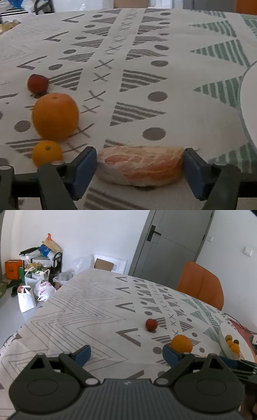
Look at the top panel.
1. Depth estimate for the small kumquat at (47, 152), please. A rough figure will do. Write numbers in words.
Seventeen centimetres.
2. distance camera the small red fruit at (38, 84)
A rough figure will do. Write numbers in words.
Twenty-five centimetres.
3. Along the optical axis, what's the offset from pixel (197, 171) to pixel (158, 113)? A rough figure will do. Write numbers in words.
Eleven centimetres.
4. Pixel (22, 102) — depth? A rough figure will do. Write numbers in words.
Twenty-four centimetres.
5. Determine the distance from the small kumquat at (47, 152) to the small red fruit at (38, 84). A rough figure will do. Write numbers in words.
Ten centimetres.
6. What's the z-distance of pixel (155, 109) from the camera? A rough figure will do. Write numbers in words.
Twenty-two centimetres.
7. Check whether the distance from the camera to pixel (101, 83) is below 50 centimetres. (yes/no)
Yes.
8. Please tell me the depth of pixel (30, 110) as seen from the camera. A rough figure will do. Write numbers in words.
Twenty-three centimetres.
